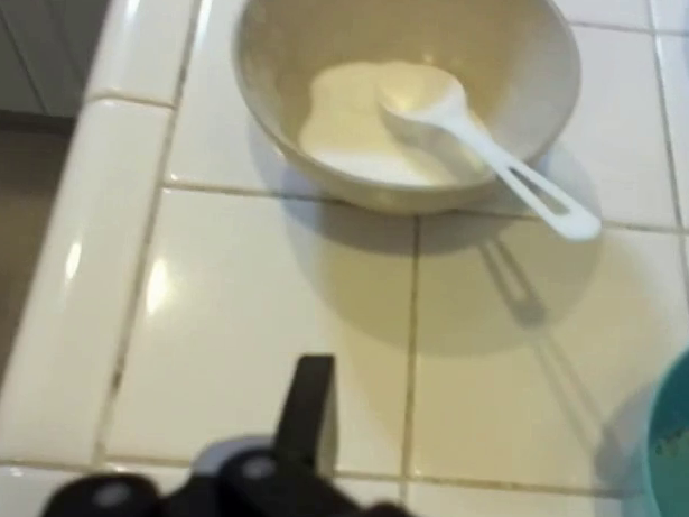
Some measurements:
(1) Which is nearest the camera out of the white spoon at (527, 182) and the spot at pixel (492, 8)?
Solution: The white spoon at (527, 182)
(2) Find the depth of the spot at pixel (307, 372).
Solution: 146 mm
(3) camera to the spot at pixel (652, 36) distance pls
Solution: 392 mm
